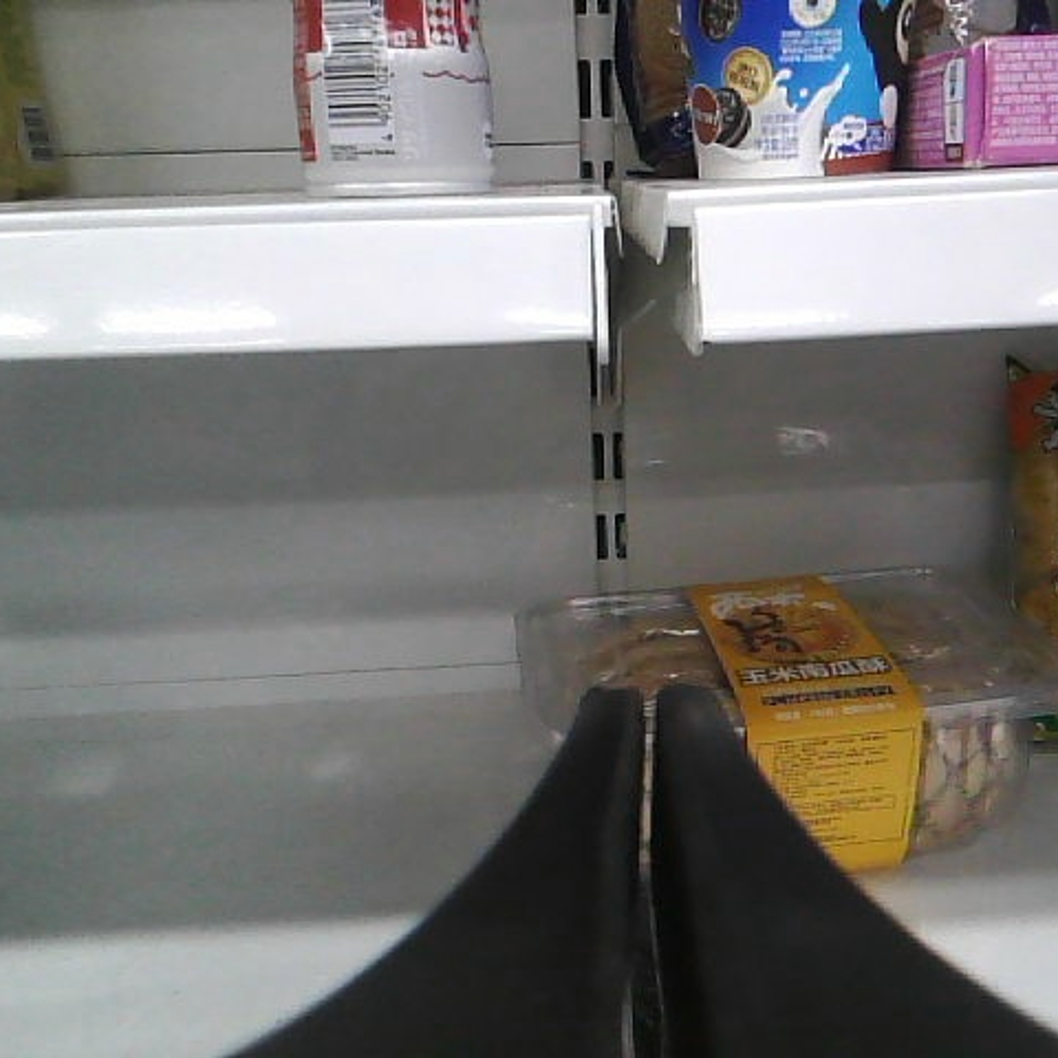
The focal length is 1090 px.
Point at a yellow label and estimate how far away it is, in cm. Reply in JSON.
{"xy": [834, 715], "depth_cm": 43.9}
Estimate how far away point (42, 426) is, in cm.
60.0
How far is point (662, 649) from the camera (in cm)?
50.7
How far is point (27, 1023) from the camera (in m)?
0.414
